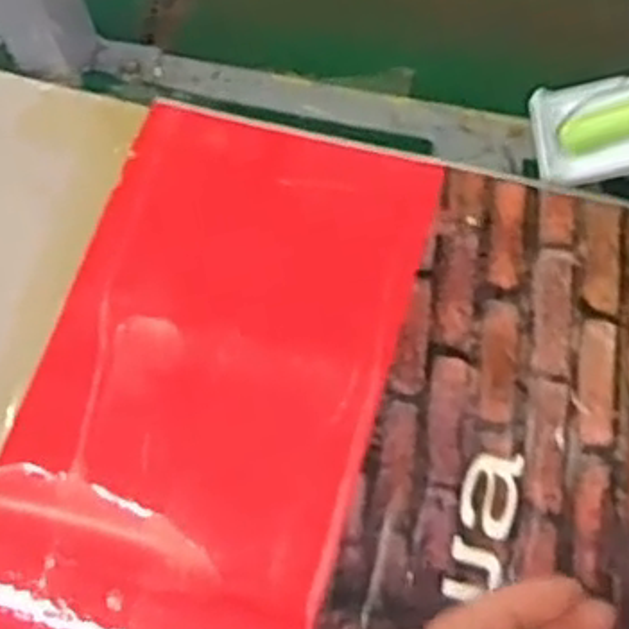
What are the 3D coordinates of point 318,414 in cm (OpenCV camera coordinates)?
(0.2, 4.0, 45.2)

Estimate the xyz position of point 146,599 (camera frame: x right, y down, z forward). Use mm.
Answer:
(-63, 106, 423)

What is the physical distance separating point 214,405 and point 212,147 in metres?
0.121

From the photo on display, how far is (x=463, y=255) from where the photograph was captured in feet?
1.547

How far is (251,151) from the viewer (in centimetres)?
49.6

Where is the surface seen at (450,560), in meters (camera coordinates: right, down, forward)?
(0.052, 0.093, 0.427)

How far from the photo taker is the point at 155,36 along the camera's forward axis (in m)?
0.542

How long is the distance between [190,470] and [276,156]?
0.144m

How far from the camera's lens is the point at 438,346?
1.503 feet

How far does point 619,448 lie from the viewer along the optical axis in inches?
17.22

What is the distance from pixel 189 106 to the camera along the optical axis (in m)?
0.511

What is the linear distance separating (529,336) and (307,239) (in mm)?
103

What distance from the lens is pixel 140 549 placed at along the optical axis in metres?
0.430

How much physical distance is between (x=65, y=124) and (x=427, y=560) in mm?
252

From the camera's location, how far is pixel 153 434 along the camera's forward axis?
45.2cm

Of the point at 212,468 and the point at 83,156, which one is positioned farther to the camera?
the point at 83,156

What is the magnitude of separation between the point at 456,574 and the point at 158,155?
22.4cm

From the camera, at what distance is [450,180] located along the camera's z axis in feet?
1.596

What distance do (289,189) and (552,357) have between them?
136mm

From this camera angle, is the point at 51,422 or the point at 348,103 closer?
the point at 51,422
